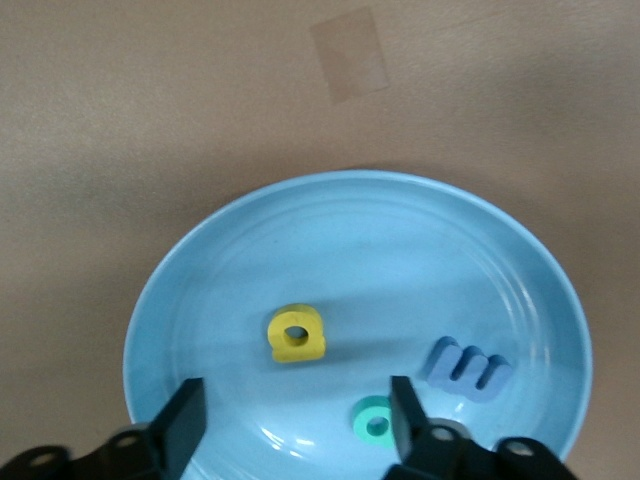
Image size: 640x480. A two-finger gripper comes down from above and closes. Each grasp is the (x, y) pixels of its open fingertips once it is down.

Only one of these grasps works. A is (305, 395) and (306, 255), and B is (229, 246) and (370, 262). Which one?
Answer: A

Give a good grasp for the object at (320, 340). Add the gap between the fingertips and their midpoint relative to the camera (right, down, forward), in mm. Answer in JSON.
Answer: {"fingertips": [[248, 328], [347, 329]], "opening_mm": 45, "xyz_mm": [-12, 39, 177]}

